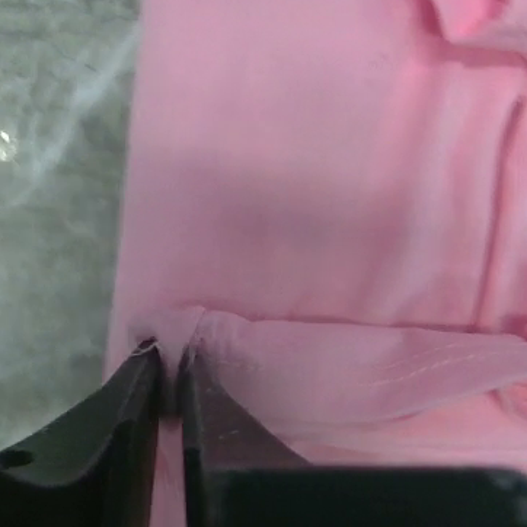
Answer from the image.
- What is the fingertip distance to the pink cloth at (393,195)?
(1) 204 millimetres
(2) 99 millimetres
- (2) 99 millimetres
